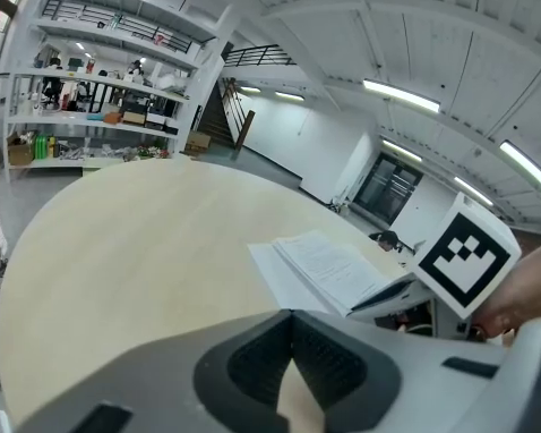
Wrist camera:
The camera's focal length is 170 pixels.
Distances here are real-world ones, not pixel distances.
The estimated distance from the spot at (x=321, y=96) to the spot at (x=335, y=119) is 0.89 m.
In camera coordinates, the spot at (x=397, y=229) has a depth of 4.81 m.
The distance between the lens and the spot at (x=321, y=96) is 4.38 m.
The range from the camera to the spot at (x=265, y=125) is 5.73 m.
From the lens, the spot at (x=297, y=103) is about 4.90 m away.
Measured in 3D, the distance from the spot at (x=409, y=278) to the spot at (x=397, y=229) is 6.22 m.
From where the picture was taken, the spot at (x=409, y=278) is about 0.15 m away.
